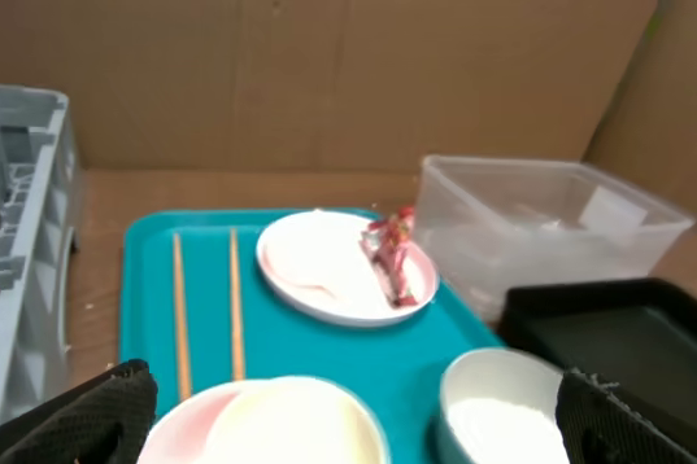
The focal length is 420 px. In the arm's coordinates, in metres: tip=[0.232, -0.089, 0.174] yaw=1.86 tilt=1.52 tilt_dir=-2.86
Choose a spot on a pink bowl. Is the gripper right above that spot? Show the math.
Pink bowl: at (173, 447)
Spot straight below the gripper: below the image
Offset right in the image ≈ -0.062 m
Offset up in the image ≈ 0.060 m
Image right, in the arm's axes = (cos(yaw), sin(yaw)) = (cos(1.86), sin(1.86)) = (-0.285, 0.958)
Image up, in the arm's axes = (-sin(yaw), cos(yaw)) = (-0.958, -0.285)
Move = offset right × image right + offset up × image up = -0.062 × (-0.285, 0.958) + 0.060 × (-0.958, -0.285) = (-0.040, -0.076) m
New position = tip + move = (0.232, -0.089) + (-0.040, -0.076) = (0.192, -0.165) m
Length of the move = √((-0.040)² + (-0.076)²) = 0.086 m
Lined up (within 0.02 m)? 0.086 ≥ 0.02, so no
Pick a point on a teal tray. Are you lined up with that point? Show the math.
Teal tray: at (387, 362)
Spot straight below the gripper: below the image
Offset right in the image ≈ 0.065 m
Offset up in the image ≈ 0.188 m
Image right, in the arm's axes = (cos(yaw), sin(yaw)) = (cos(1.86), sin(1.86)) = (-0.285, 0.958)
Image up, in the arm's axes = (-sin(yaw), cos(yaw)) = (-0.958, -0.285)
Move = offset right × image right + offset up × image up = 0.065 × (-0.285, 0.958) + 0.188 × (-0.958, -0.285) = (-0.199, 0.009) m
New position = tip + move = (0.232, -0.089) + (-0.199, 0.009) = (0.033, -0.080) m
Length of the move = √((-0.199)² + 0.009²) = 0.199 m
Lined up (within 0.02 m)? 0.199 ≥ 0.02, so no
